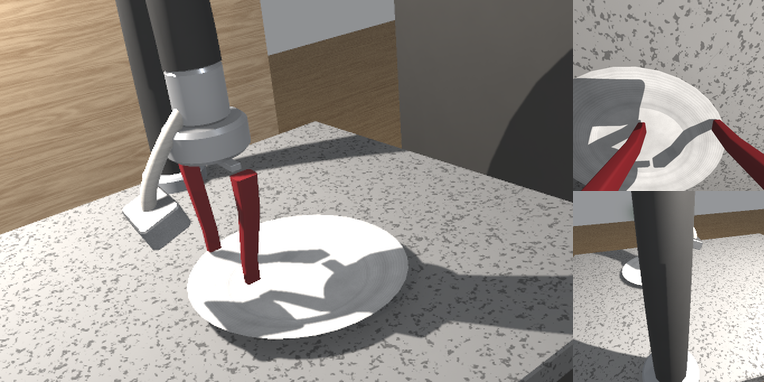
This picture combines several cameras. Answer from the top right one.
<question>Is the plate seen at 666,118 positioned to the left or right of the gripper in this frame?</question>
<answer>left</answer>
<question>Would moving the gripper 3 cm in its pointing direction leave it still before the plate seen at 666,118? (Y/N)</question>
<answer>N</answer>
